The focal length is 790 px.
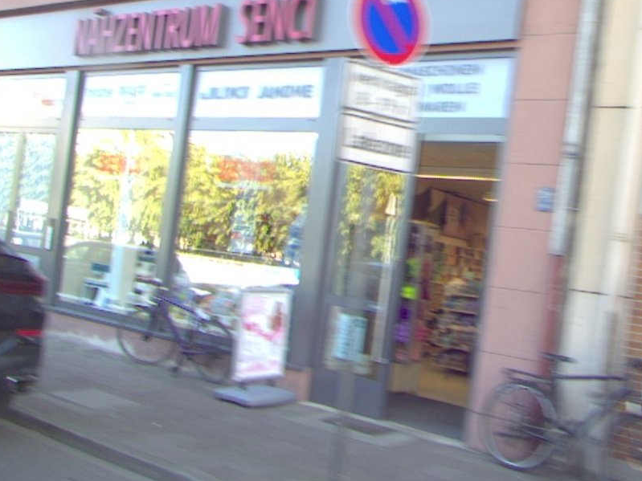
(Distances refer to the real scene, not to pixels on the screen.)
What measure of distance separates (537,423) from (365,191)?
6.86 meters

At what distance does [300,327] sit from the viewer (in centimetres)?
846

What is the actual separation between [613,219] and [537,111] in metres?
1.20

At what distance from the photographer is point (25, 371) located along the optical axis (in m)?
5.92

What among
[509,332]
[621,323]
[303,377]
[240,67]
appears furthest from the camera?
[240,67]

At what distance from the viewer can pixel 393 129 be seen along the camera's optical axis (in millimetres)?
5396

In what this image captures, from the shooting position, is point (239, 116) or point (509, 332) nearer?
point (509, 332)

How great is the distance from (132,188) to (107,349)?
2095 mm

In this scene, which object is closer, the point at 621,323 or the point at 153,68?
the point at 621,323

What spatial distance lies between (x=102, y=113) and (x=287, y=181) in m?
3.33

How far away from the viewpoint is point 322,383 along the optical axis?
323 inches

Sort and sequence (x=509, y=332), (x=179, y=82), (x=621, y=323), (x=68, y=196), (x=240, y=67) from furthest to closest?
(x=68, y=196) → (x=179, y=82) → (x=240, y=67) → (x=509, y=332) → (x=621, y=323)

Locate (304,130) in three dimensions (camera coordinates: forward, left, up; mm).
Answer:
(8753, 148, 1140)

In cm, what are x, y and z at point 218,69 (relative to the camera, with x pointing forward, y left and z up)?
(990, 118, 196)

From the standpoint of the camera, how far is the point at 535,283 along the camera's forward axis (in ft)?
21.8

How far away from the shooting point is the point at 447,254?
1612 cm

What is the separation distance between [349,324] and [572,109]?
10.0 ft

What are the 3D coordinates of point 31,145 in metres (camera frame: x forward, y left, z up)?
(12.29, 4.08, 1.30)

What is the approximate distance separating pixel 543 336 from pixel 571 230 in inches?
35.5

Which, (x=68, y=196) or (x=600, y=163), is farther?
(x=68, y=196)

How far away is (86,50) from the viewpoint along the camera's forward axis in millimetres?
11312

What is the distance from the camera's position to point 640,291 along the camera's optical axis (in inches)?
240

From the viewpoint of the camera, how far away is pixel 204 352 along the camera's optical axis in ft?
30.0
